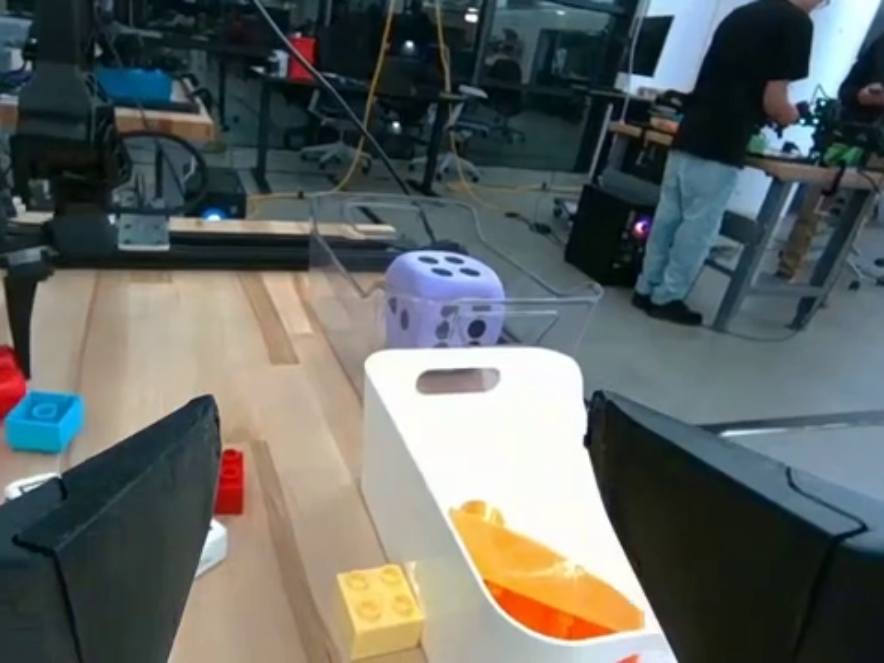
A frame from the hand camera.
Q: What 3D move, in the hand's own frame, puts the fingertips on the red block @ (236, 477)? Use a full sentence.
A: Go 7.9 cm to the left, 13.3 cm down and 18.2 cm forward.
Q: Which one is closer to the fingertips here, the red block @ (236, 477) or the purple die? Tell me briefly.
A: Closer one's the red block.
